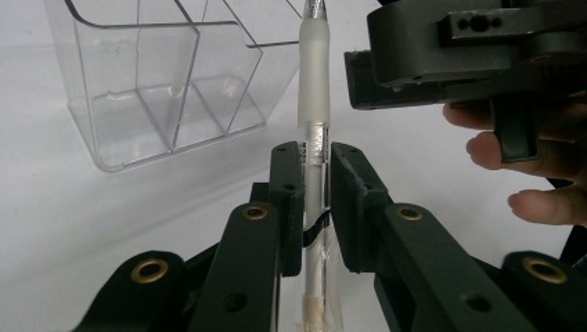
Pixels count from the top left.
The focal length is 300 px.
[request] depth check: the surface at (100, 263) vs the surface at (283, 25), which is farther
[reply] surface at (283, 25)
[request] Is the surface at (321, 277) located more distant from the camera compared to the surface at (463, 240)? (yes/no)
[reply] no
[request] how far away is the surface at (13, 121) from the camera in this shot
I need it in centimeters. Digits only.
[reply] 16.8
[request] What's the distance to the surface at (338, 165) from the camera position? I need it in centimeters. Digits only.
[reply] 9.0
